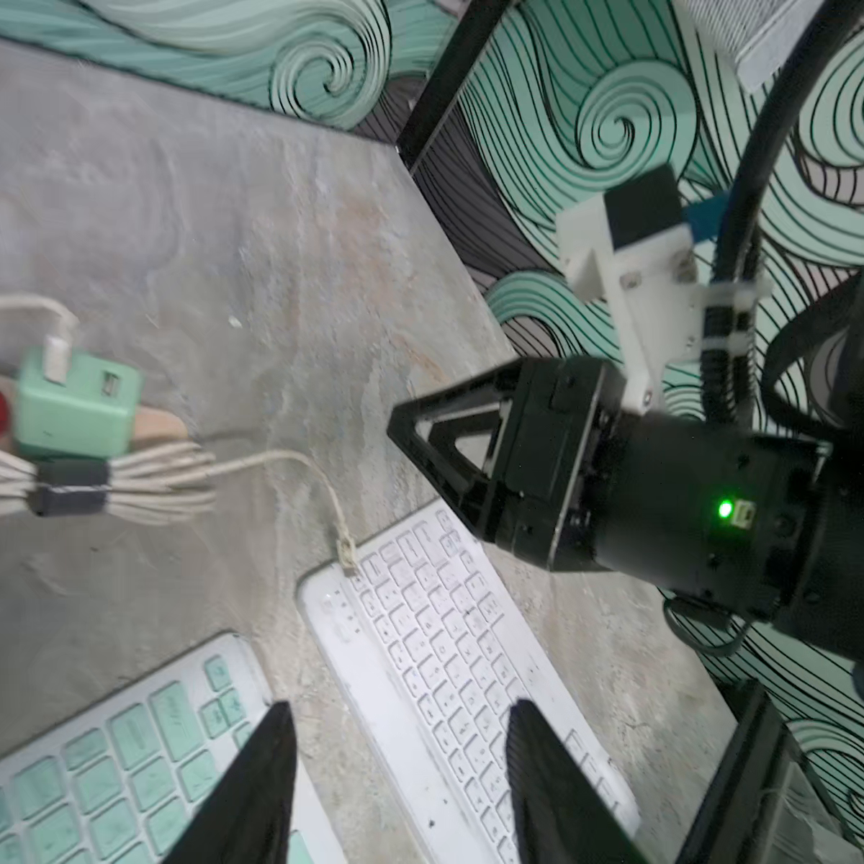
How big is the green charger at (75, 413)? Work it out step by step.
True size ≈ 4.0 cm
Edge pixels: (71, 455), (82, 352)
Size in the image = sqrt((82 - 71)^2 + (455 - 352)^2) = 104 px
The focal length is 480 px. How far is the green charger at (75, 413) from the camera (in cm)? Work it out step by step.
Depth = focal length * true size / size in the image = 480 * 4.0 / 104 = 18.5 cm
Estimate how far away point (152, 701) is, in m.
0.220
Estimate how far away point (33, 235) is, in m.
0.303
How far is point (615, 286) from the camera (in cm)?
18.5
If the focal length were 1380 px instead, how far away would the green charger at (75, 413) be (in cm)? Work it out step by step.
Depth = focal length * true size / size in the image = 1380 * 4.0 / 104 = 53.1 cm
